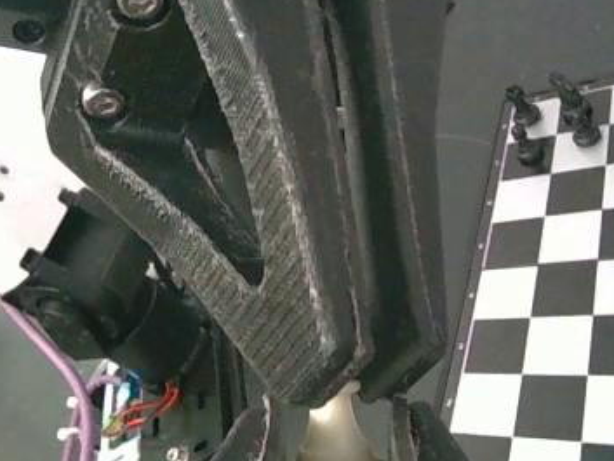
> The spot at (519, 307) vs the spot at (204, 247): is the first one nearer the camera?
No.
> The spot at (564, 454) vs the spot at (14, 157): is the first one nearer the camera?
Yes.
> The spot at (381, 122) vs the spot at (141, 242): is the first one nearer the camera?
Yes.
> Compute the depth of the spot at (334, 235) in camera coordinates. (Unit: centimeters)
8.2 cm.
> Could you work out the distance between the spot at (14, 157) and the spot at (141, 242) in centimeters?
9.2 cm.
> dist the spot at (564, 454) to the spot at (204, 247) in centimeters?
25.4 cm.
